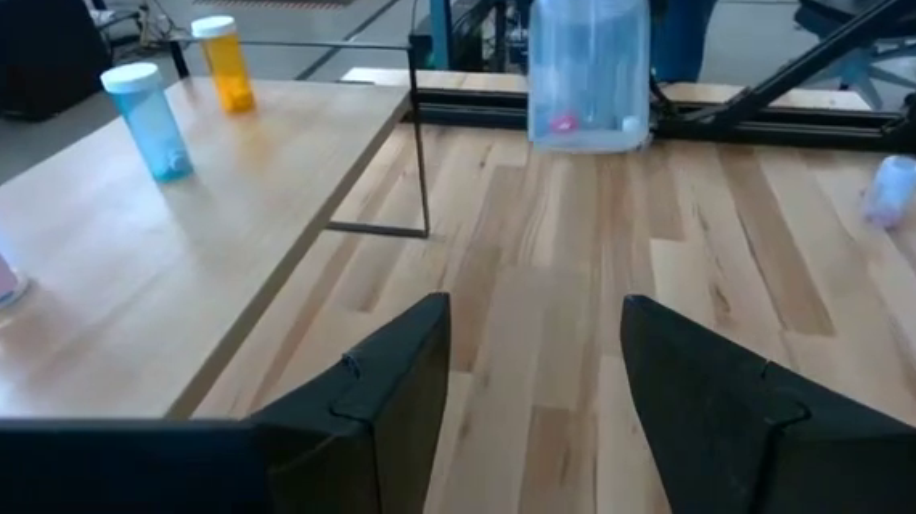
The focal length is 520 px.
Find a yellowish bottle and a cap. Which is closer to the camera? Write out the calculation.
Yellowish bottle: at (214, 29), depth: about 34.1 cm
Cap: at (135, 77), depth: about 27.0 cm
Depths: 27.0 < 34.1
Answer: cap
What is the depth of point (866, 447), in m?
0.047
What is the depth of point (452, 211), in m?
0.526
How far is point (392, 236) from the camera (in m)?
0.494
